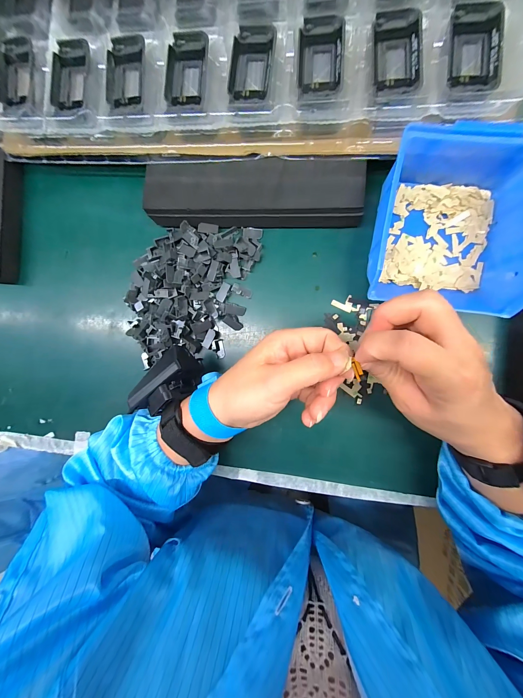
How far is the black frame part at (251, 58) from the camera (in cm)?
22.1
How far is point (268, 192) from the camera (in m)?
0.244
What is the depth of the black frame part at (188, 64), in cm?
22.8
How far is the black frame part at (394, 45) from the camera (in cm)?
20.6
